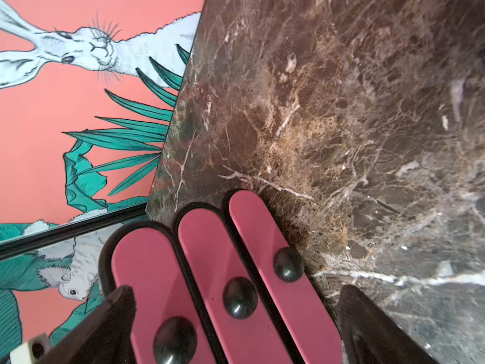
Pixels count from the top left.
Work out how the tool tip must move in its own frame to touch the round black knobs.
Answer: That's 4 millimetres right, 88 millimetres down and 61 millimetres forward.
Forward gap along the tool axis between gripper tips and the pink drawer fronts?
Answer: 103 millimetres in the pointing direction.
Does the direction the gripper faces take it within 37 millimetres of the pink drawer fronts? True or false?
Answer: false
